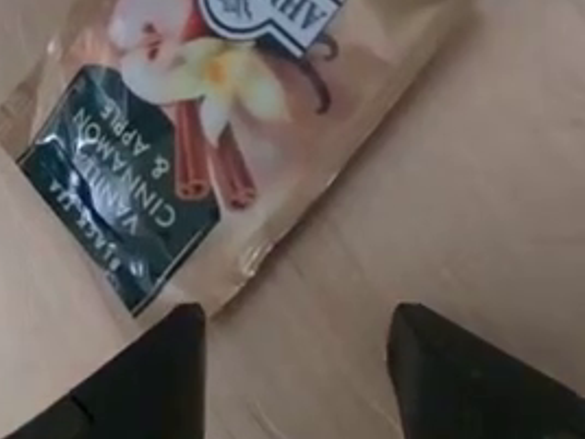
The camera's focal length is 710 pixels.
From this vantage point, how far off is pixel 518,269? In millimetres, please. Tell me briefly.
Maybe 107 millimetres.

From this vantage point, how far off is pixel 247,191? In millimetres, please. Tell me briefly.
Maybe 124 millimetres.

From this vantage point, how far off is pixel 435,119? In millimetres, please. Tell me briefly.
Maybe 112 millimetres.

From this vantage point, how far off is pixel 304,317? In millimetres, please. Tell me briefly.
Maybe 120 millimetres.

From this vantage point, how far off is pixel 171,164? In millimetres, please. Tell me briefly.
Maybe 127 millimetres.

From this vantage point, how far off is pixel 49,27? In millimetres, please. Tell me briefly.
Maybe 143 millimetres.

